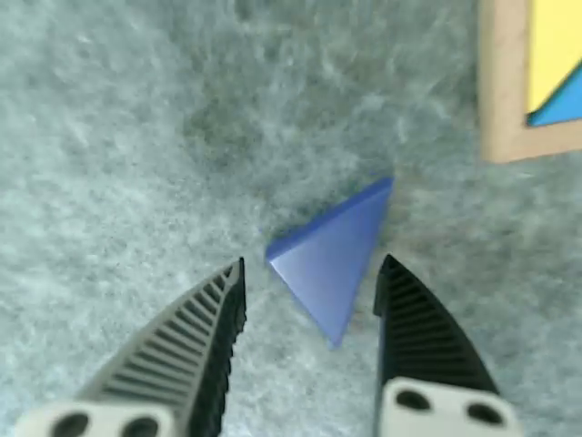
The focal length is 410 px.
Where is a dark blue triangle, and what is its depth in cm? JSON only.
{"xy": [329, 259], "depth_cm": 13.1}
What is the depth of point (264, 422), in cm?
17.6
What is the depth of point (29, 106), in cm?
11.6
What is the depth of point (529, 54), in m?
0.105
